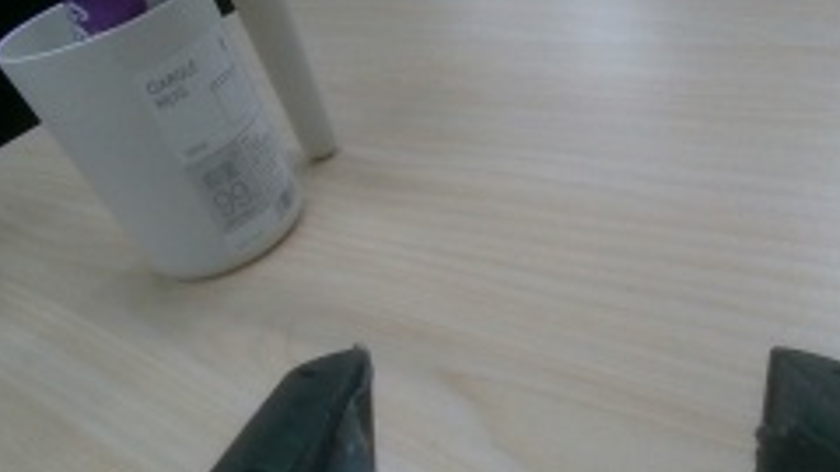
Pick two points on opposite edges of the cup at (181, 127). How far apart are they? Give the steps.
Actual size ≈ 9.3 cm
Edges: (136, 18), (239, 263)
Size in the image = √((239 - 136)² + (263 - 18)²) = 266 px
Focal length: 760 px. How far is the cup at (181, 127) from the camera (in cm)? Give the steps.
Depth = focal length × actual size / size in the image = 760 × 9.3 / 266 = 26.6 cm
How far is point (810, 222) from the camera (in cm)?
23.8
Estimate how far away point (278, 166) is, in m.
0.290
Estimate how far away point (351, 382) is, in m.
0.091
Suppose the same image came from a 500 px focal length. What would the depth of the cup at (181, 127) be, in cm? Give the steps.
Depth = focal length × actual size / size in the image = 500 × 9.3 / 266 = 17.5 cm
